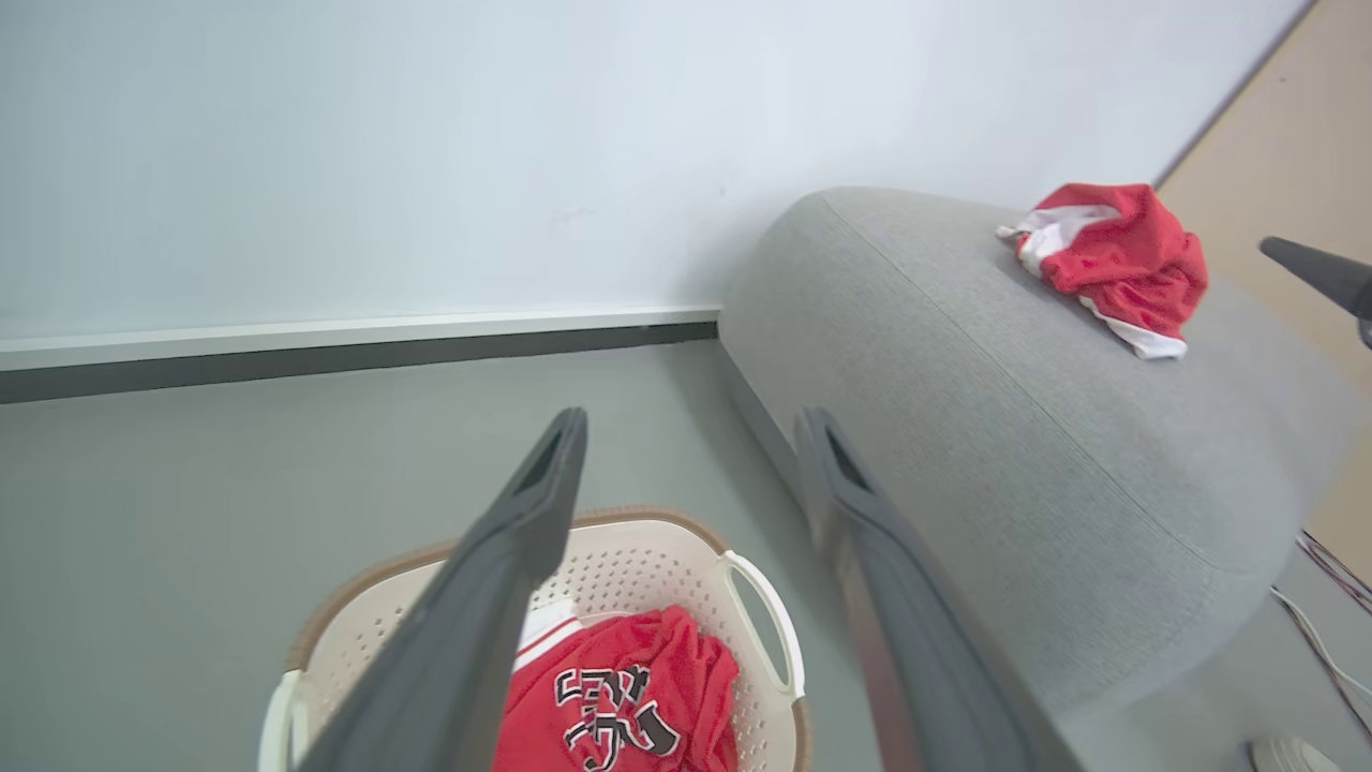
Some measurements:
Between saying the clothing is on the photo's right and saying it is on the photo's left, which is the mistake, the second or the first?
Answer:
the second
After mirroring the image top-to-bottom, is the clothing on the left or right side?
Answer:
right
